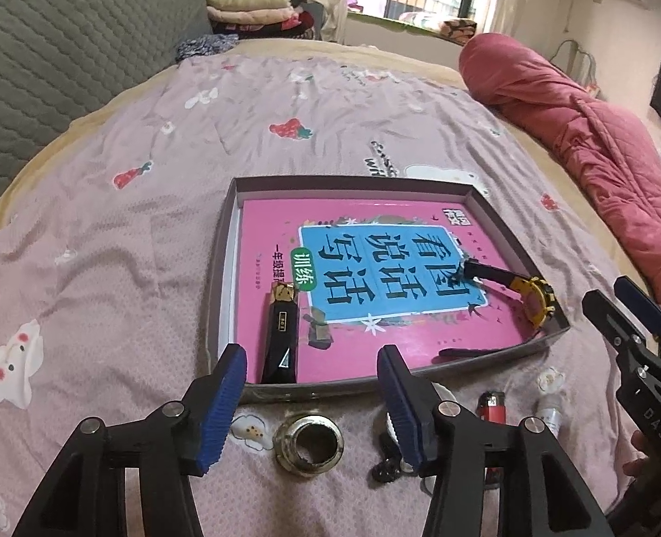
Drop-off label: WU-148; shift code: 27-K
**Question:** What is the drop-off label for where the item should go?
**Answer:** WU-148

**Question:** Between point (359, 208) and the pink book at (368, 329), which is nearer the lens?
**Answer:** The pink book at (368, 329)

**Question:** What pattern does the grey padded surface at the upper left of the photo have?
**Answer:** It has a quilted pattern of stitched zigzag lines.

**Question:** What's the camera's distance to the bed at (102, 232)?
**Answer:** 24.4 centimetres

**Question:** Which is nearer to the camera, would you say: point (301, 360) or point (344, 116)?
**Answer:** Point (301, 360)

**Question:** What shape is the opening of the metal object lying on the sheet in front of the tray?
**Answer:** The opening is round.

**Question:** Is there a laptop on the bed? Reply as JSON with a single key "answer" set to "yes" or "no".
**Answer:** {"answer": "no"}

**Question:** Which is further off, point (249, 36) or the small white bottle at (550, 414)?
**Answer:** Point (249, 36)

